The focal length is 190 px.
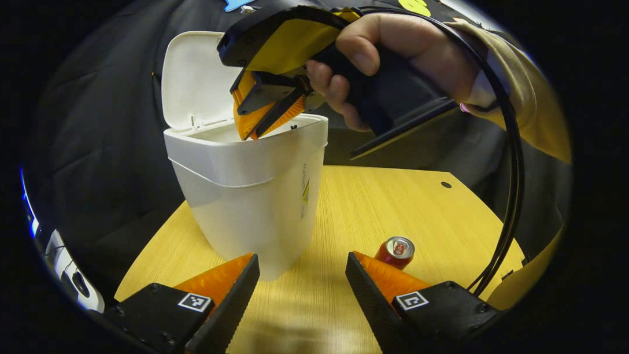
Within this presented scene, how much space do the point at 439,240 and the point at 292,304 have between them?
0.37 meters

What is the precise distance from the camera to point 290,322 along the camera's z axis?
200 mm

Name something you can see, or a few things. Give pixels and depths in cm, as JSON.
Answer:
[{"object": "pop can", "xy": [394, 251], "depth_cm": 23.7}, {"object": "worktop", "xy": [398, 213], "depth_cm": 46.9}, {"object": "bin", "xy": [252, 184], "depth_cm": 15.7}]

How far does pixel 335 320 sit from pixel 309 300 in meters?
0.06

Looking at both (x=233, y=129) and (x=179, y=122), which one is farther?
(x=233, y=129)

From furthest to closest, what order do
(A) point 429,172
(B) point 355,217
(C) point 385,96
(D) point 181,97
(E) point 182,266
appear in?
(A) point 429,172
(B) point 355,217
(E) point 182,266
(D) point 181,97
(C) point 385,96

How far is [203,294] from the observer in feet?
0.22

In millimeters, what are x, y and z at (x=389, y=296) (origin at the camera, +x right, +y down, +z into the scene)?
(43, 74, 76)

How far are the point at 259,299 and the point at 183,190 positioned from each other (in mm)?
235

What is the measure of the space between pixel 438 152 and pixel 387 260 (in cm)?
66.8

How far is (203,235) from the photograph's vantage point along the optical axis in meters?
0.35

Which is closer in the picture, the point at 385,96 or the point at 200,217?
the point at 385,96

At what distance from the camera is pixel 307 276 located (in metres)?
0.29

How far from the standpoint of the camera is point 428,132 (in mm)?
632

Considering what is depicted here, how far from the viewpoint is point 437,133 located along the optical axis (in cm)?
62.8

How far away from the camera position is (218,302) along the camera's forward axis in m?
0.07

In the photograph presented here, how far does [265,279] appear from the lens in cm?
26.8

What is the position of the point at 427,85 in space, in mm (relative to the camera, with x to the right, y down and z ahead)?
(57, -52, 69)
